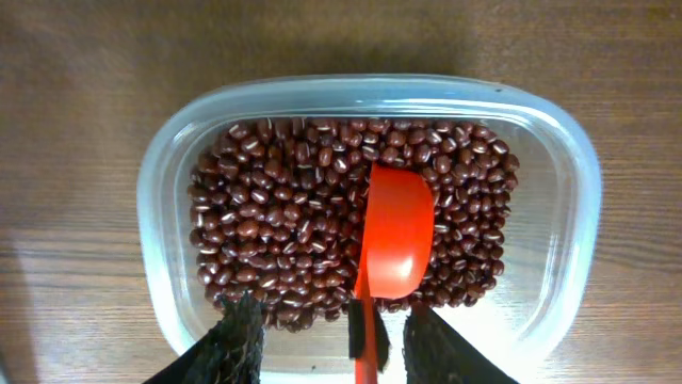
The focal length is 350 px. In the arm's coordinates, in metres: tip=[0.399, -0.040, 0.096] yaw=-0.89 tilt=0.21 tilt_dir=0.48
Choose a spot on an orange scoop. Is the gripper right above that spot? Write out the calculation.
Orange scoop: pixel (399, 222)
Going straight down, the gripper lands at: (333, 251)
Error right in the image ~ 0.024 m
Error up in the image ~ 0.014 m
Image right, in the arm's axes = (cos(yaw), sin(yaw)) = (cos(-0.89), sin(-0.89)) = (0.629, -0.777)
Image up, in the arm's axes = (-sin(yaw), cos(yaw)) = (0.777, 0.629)
Move = error right * image right + error up * image up = 0.024 * (0.629, -0.777) + 0.014 * (0.777, 0.629) = (0.026, -0.010) m
Target = tip + move = (0.399, -0.040) + (0.026, -0.010) = (0.425, -0.050) m
Length of the move = sqrt(0.026**2 + (-0.010)**2) = 0.028 m
Lined up (within 0.02 m)? 0.028 >= 0.02, so no
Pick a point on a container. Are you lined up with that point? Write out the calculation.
Container: pixel (562, 217)
Going straight down, the gripper lands at: (333, 251)
Error right in the image ~ 0.086 m
Error up in the image ~ 0.017 m
Image right, in the arm's axes = (cos(yaw), sin(yaw)) = (cos(-0.89), sin(-0.89)) = (0.629, -0.777)
Image up, in the arm's axes = (-sin(yaw), cos(yaw)) = (0.777, 0.629)
Move = error right * image right + error up * image up = 0.086 * (0.629, -0.777) + 0.017 * (0.777, 0.629) = (0.067, -0.056) m
Target = tip + move = (0.399, -0.040) + (0.067, -0.056) = (0.466, -0.096) m
Length of the move = sqrt(0.067**2 + (-0.056)**2) = 0.087 m
Lined up (within 0.02 m)? 0.087 >= 0.02, so no
